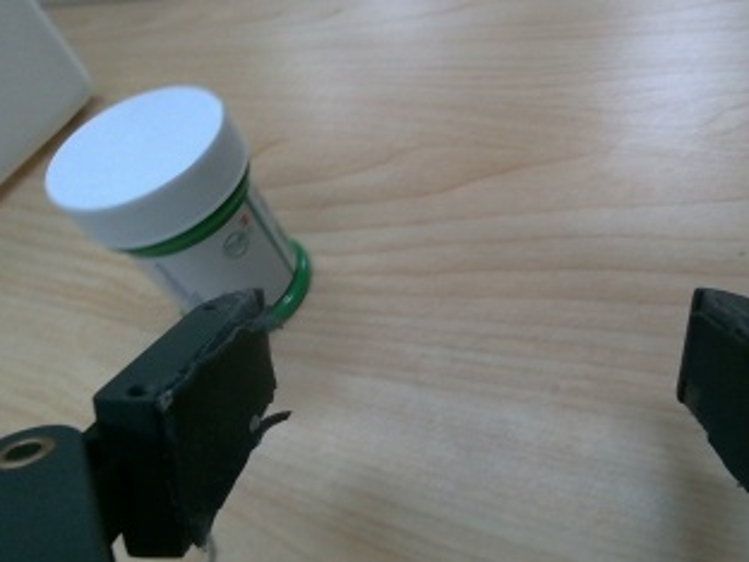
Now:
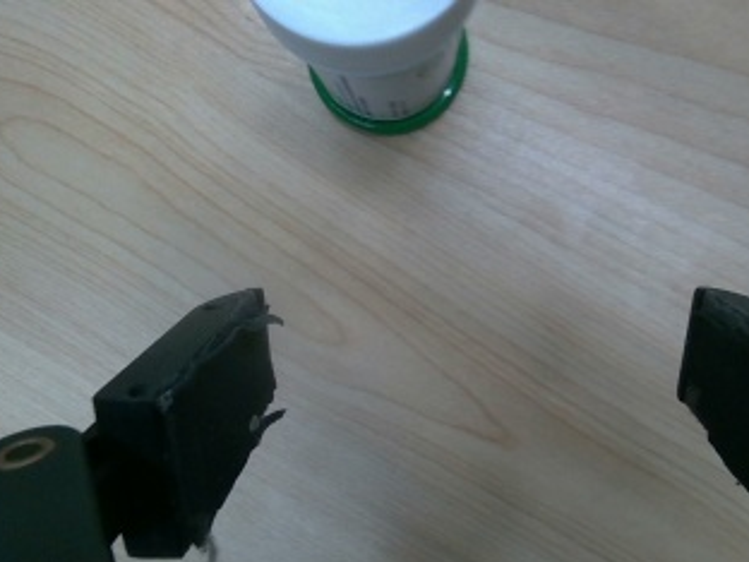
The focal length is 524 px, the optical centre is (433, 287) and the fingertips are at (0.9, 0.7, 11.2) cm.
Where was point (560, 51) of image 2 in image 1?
[384, 243]
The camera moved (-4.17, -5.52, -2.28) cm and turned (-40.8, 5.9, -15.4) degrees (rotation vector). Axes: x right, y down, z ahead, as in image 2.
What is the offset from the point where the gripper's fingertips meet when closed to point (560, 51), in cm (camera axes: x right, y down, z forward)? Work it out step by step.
In image 1: (384, 243)
Lens distortion: small
Without the rotation = (384, 243) rotated by (40.8, -5.9, 15.4) degrees = (380, -279)
Shift in y = -279 - 51 = -330 px
Pixels from centre = -279 - 287 = -566 px
Depth = (focal length · move down - pixels from centre · move ahead) / shift = (524 · (-5.52) - (-566) · (-2.28)) / (-330) = (-2892.48 - 1290.48) / (-330) = -4182.96 / (-330) = 12.7 cm
Right of the camera = (x - centre x) · depth / focal length = (560 - 433) · 12.7 / 524 = 3.1 cm
Down from the camera = (y - centre y) · depth / focal length = (51 - 287) · 12.7 / 524 = -5.7 cm
Offset = (right, down, depth) - fingertips = (3.1, -5.7, 12.7) - (0.9, 0.7, 11.2) = (2.2, -6.4, 1.5) cm
Between the fingers? no
